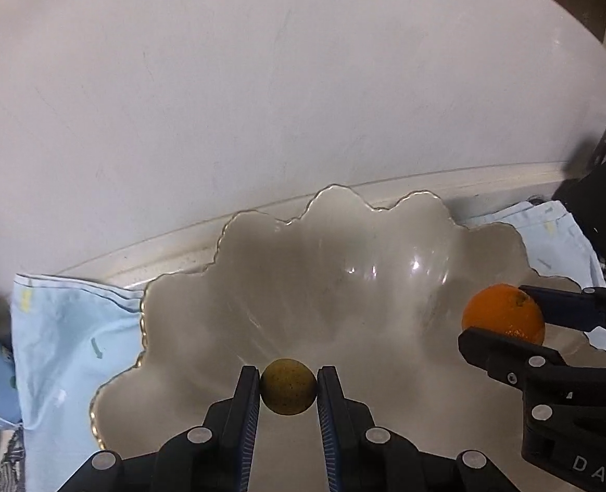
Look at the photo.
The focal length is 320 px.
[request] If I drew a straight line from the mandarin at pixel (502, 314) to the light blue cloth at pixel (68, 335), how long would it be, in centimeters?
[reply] About 24.8 cm.
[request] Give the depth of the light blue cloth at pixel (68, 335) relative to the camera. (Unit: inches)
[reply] About 6.3 in.
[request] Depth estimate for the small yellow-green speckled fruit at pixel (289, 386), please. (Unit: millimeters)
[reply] About 107 mm.
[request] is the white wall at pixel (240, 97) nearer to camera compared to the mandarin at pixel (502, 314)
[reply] No.
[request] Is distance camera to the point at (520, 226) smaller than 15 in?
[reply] Yes.
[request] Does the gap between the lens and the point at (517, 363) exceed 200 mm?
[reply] No.
